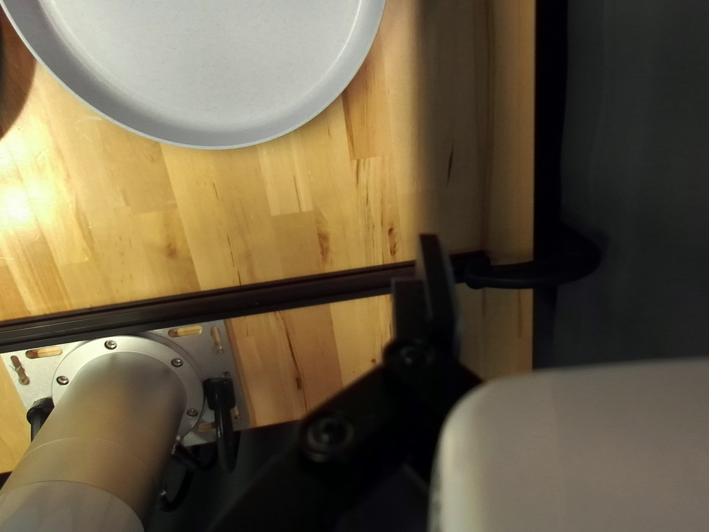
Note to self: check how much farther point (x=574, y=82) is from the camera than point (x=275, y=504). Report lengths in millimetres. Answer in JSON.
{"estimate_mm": 385}

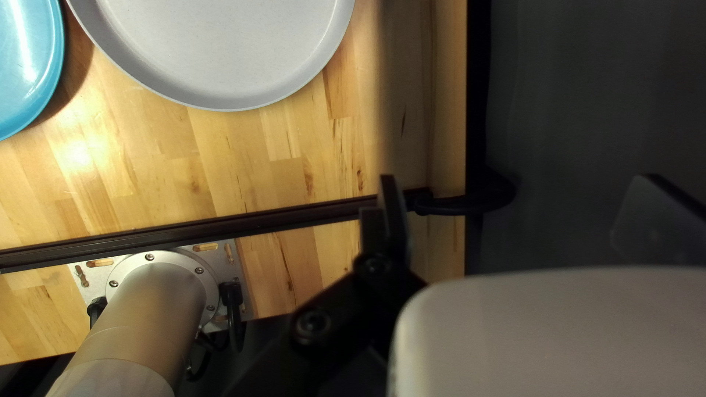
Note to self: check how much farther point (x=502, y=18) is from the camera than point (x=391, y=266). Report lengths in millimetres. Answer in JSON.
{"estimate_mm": 353}

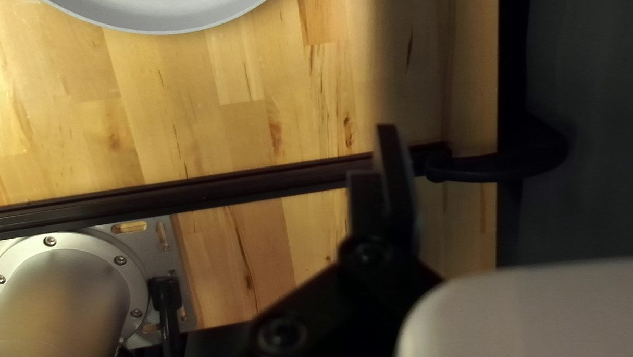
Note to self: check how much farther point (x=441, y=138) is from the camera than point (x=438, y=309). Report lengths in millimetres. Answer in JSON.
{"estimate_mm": 382}

